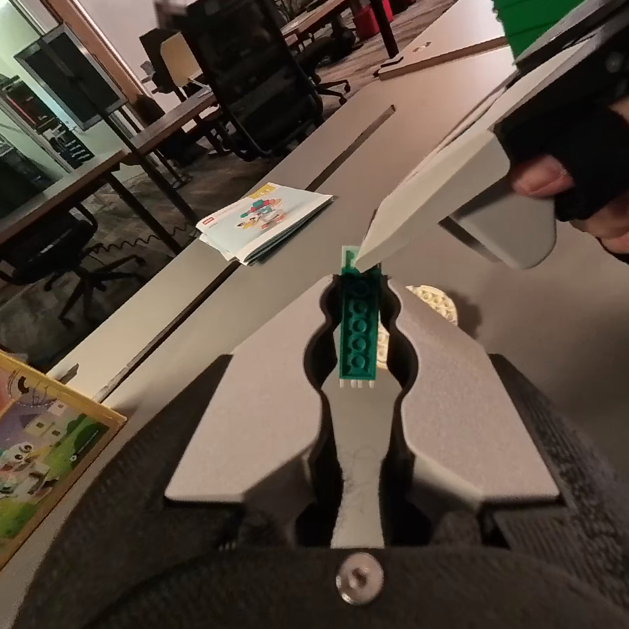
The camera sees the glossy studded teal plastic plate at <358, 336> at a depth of 146 mm.
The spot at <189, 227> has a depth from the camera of 3036 mm.
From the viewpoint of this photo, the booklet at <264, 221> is 466 mm away.
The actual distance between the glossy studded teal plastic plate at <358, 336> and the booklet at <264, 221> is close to 349 mm.
